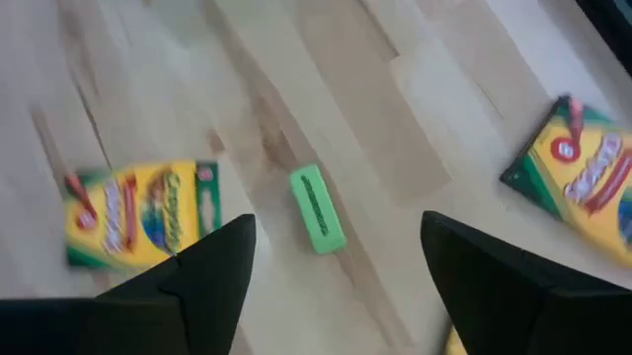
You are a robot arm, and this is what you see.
Prompt: How far is the lone green block at (316,206) beyond where the jaws currently end, along the gripper axis? A rough figure will do. Don't use digits.
Response: Ten centimetres.

Prompt: In the left-right direction, how far is the lone green block at (316,206) from the fingers? A rough figure will do. Don't use digits.
Response: One centimetre left.

